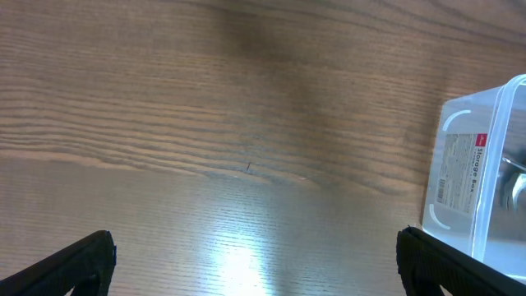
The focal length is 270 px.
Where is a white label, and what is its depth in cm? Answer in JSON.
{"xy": [464, 149], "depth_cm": 26.6}
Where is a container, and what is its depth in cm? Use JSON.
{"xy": [472, 220], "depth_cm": 23.9}
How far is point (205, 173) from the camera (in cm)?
31.6
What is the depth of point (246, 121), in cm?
31.4
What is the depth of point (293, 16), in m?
0.311
